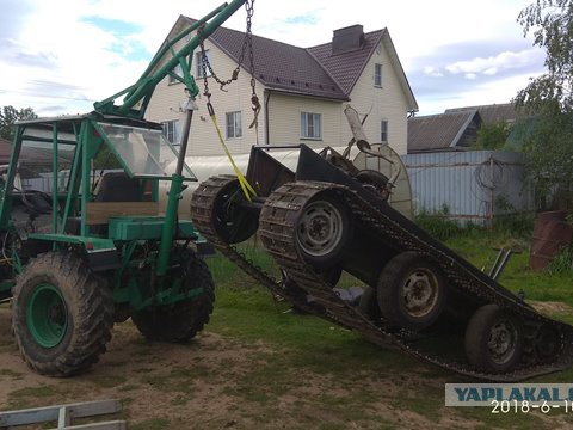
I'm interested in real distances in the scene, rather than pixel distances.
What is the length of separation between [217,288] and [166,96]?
1784 cm

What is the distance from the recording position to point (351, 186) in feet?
17.1

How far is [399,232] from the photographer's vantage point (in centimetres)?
523

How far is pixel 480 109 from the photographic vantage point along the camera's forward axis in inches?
2132

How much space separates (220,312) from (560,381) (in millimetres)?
4402

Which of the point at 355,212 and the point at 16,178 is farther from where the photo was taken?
the point at 16,178

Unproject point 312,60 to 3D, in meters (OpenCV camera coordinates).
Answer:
(1.16, -7.05, 28.13)

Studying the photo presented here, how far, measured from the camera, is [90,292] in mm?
5449

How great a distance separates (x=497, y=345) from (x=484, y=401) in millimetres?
722

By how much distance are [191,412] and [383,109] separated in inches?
988

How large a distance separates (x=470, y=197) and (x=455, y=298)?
11.4 meters

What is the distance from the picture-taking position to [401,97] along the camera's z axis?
98.3 feet

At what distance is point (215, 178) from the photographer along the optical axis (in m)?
5.90

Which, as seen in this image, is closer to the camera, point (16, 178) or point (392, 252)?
point (392, 252)

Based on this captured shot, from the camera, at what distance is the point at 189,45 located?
6131 millimetres

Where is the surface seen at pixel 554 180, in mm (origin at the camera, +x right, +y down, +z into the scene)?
(7286, -926, 17016)

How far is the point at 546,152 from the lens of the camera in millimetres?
16676

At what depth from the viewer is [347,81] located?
26084mm

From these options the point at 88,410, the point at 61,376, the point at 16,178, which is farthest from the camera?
the point at 16,178

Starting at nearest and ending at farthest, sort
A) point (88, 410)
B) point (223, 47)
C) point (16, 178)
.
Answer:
point (88, 410), point (16, 178), point (223, 47)

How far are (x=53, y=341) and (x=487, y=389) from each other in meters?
4.04

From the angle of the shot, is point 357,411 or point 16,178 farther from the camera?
point 16,178

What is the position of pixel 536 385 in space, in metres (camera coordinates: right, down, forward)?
(2.22, 1.51, 5.56)
